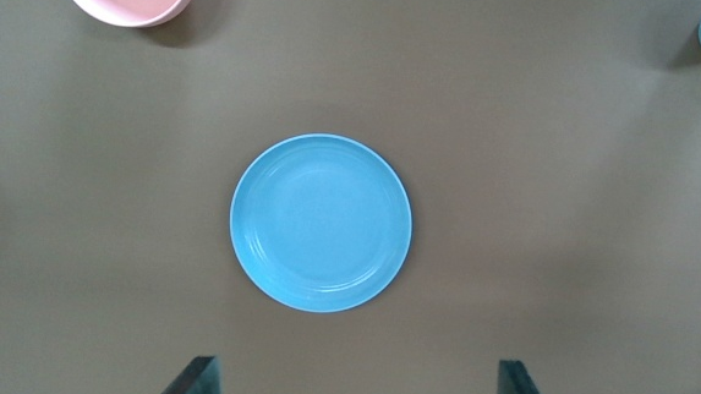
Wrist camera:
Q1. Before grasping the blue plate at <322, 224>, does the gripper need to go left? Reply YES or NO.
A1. YES

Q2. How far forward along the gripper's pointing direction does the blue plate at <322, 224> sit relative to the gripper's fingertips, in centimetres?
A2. 37.9 cm

